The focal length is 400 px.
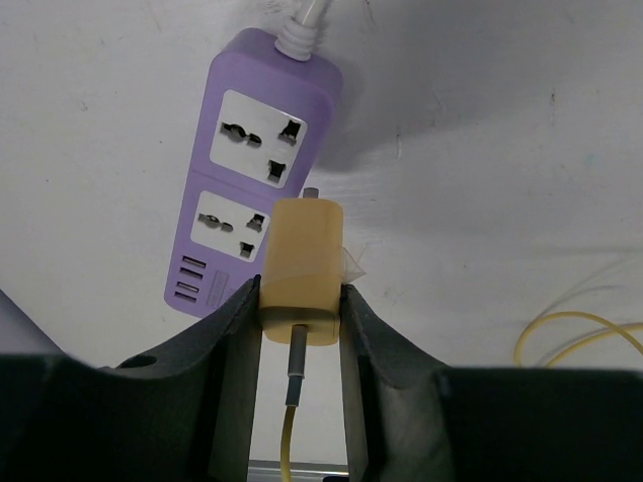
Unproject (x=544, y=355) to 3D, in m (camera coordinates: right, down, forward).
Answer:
(0.151, 0.078, 0.266)

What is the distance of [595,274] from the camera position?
21.7 centimetres

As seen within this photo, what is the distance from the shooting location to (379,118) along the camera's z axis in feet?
0.576

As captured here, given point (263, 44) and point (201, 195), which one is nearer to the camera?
point (263, 44)

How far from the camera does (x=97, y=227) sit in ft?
0.790

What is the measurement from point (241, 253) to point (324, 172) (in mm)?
58

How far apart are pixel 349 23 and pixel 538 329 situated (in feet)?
0.698

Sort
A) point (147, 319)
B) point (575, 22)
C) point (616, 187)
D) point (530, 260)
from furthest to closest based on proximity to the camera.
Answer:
point (147, 319), point (530, 260), point (616, 187), point (575, 22)

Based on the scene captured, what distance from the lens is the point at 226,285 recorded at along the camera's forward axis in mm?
212

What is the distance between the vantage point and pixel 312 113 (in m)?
0.147

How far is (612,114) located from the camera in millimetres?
163

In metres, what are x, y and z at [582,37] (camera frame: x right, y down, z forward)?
(0.097, -0.075, 0.146)

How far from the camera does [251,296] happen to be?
5.15 inches

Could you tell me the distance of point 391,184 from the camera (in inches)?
7.72

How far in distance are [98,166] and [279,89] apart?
0.126 meters

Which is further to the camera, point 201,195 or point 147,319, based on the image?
point 147,319

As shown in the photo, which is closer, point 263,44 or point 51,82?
point 263,44

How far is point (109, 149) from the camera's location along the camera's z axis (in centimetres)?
20.4

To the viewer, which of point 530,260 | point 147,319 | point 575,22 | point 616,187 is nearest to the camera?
point 575,22

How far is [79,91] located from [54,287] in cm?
16.7

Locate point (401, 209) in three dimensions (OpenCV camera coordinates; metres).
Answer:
(0.041, -0.016, 0.205)

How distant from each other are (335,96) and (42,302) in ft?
0.937

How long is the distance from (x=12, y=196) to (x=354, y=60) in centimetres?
21.6
